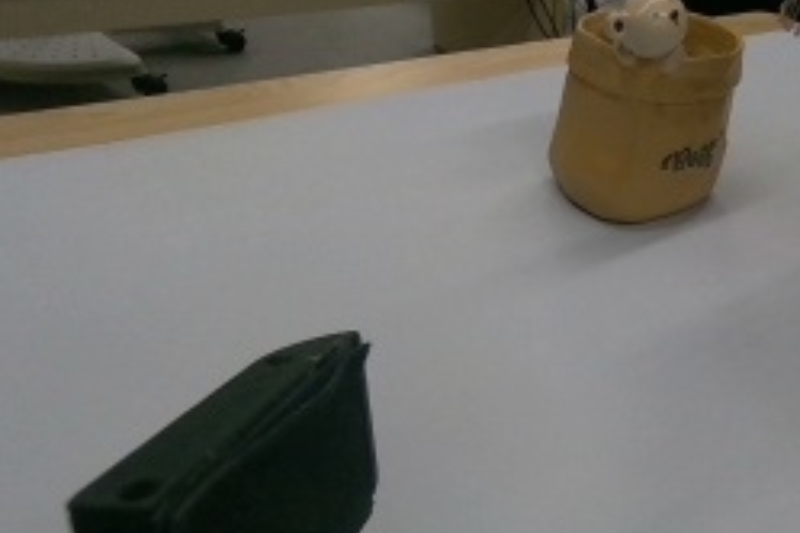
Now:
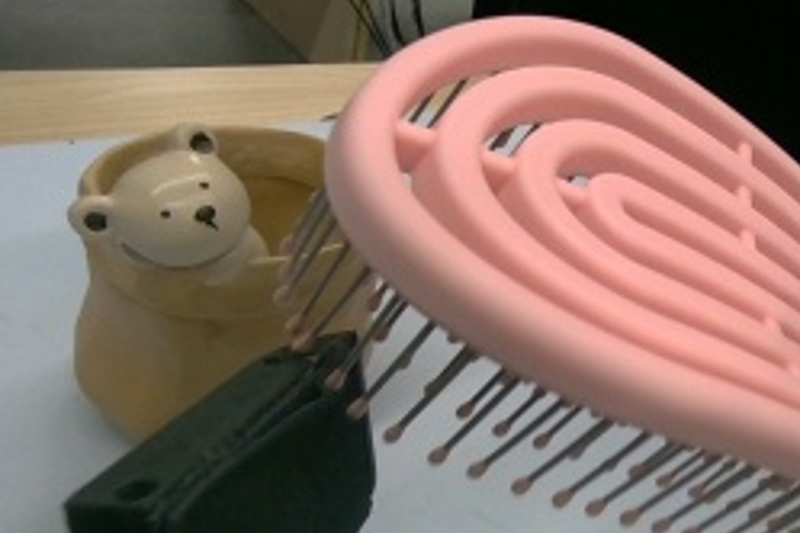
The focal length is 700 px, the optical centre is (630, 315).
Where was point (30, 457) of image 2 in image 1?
[542, 224]
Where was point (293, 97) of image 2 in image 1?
hidden
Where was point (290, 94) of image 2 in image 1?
hidden
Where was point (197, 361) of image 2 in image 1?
[647, 137]
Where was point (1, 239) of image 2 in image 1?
[473, 127]
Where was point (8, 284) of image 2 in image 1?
[488, 148]
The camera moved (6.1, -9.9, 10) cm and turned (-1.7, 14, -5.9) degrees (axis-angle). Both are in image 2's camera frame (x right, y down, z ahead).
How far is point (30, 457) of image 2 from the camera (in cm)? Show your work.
Match in image 1: (542, 224)
Lens distortion: small
Without the rotation = (542, 224) rotated by (1.7, -14, 5.9) degrees = (370, 178)
Disparity in x = 370 - 30 = 340 px
Pixels from centre = 370 - 630 = -260 px
Depth = (focal length · move right - pixels from centre · move ahead) / disparity = (700 · 6.1 - (-260) · 10) / 340 = (4270 - (-2600)) / 340 = 6870 / 340 = 20.2 cm
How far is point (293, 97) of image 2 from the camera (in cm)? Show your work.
Match in image 1: hidden, so can't triangulate
Estimated depth ≈ 41.8 cm
